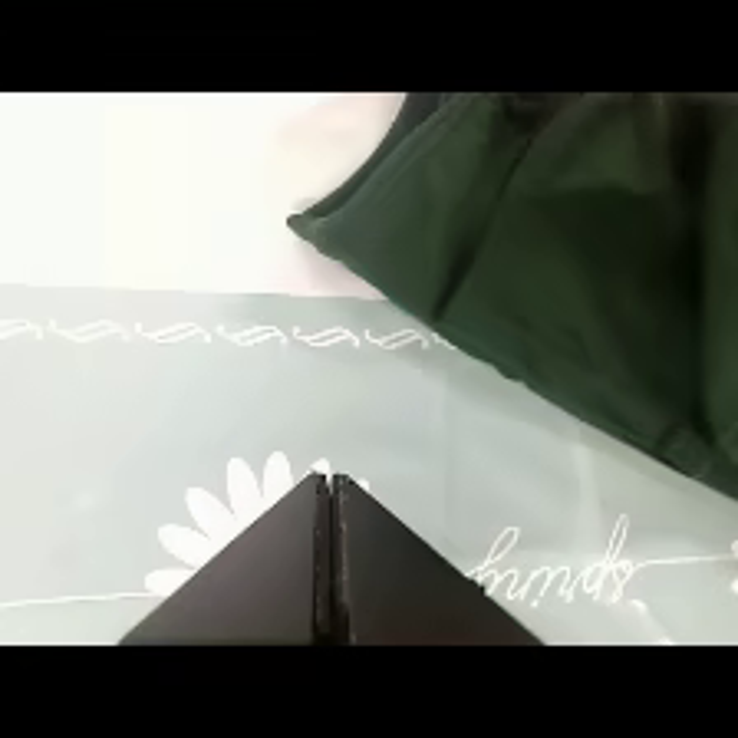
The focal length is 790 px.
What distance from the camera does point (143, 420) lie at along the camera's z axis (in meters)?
0.347

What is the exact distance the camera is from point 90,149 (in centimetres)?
34.1

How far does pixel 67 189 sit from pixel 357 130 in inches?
5.32

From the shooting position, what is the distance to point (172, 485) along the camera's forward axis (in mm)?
350

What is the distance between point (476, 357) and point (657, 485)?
0.127m

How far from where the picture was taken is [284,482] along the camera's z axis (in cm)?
36.5

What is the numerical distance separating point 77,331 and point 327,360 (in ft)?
0.368

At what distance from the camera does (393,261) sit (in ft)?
1.186

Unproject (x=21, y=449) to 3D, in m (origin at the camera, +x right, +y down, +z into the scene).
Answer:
(-0.135, 0.029, 0.332)

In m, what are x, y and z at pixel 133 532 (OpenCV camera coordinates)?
(-0.092, 0.065, 0.344)

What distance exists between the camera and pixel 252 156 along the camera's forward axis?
361 millimetres

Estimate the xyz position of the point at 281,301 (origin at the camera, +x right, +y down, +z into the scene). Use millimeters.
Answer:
(-29, -37, 366)

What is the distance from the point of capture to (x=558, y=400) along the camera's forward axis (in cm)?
40.1

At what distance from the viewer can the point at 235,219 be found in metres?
0.359

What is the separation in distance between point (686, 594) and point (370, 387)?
0.213m

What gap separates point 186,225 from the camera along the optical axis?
0.353 metres

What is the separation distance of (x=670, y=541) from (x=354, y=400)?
19.5 cm
